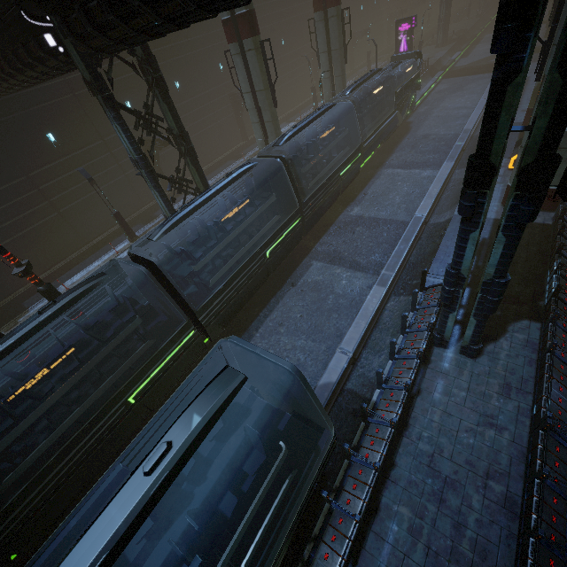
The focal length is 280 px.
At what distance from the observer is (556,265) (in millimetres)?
10500

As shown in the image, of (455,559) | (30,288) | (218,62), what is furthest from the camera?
(218,62)

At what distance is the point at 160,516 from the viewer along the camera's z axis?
5496 mm

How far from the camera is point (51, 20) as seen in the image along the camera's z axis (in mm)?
9773

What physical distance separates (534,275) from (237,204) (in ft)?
40.5

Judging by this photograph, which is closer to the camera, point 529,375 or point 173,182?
point 529,375

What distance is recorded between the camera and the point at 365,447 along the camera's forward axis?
805cm

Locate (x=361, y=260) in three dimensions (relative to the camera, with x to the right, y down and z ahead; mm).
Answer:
(4347, -1317, 15898)

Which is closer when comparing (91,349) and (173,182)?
(91,349)

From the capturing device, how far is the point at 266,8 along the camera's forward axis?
31.8m

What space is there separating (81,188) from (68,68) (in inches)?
463

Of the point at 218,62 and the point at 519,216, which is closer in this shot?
the point at 519,216

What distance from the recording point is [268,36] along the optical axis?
33406 mm

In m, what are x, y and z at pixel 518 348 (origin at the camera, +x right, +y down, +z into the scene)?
(7.81, 2.16, 9.41)

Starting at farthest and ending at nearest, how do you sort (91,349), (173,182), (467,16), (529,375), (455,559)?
(467,16) > (173,182) > (91,349) > (529,375) > (455,559)

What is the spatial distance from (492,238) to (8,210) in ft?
94.9

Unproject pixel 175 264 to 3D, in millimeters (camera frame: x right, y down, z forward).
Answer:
(-4583, -811, 12070)

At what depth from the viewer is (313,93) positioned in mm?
35062

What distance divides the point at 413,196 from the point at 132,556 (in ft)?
69.4

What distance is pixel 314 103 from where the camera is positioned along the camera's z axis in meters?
35.7

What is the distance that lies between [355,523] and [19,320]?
70.8 feet

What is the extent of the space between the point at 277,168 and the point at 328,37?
17.0 metres

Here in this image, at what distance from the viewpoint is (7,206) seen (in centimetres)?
1895
